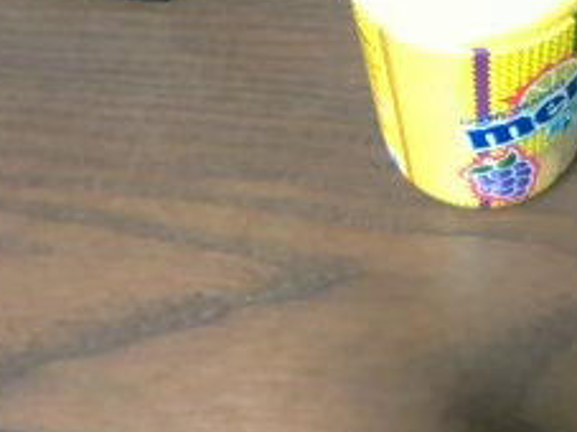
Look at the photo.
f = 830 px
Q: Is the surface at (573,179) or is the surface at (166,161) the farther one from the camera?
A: The surface at (166,161) lies farther out.
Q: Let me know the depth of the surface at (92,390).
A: Its depth is about 23 centimeters.
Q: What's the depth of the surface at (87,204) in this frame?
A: It's roughly 26 centimeters from the lens.
